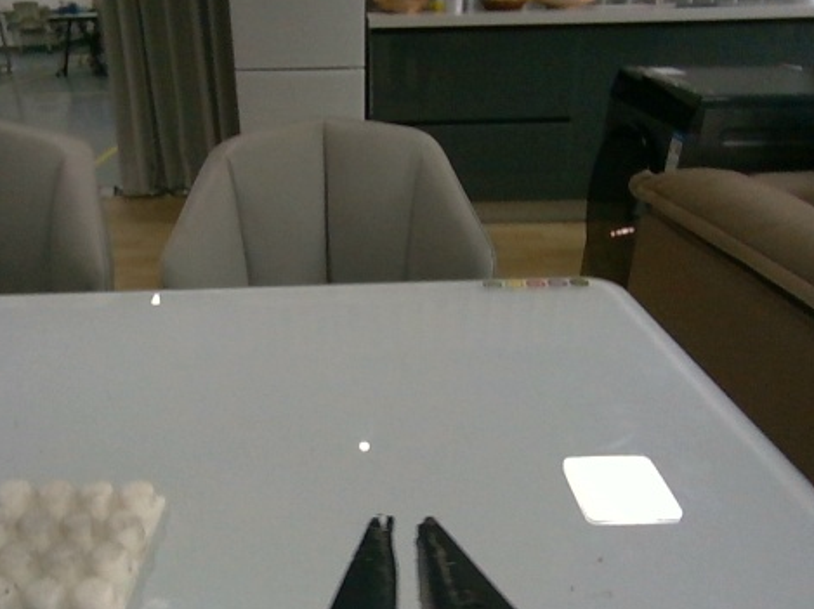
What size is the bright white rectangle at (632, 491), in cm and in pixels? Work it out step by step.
Actual size ≈ 7.7 cm
Edge pixels: (573, 491), (670, 491)
Size in the image = 670 − 573 = 97 px
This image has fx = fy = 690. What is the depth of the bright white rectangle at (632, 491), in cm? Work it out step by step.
Depth = focal length × actual size / size in the image = 690 × 7.7 / 97 = 54.8 cm
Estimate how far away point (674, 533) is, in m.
0.504
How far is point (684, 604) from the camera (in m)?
0.450
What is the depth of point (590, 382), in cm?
68.5
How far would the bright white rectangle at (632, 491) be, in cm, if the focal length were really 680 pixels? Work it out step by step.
Depth = focal length × actual size / size in the image = 680 × 7.7 / 97 = 54.0 cm
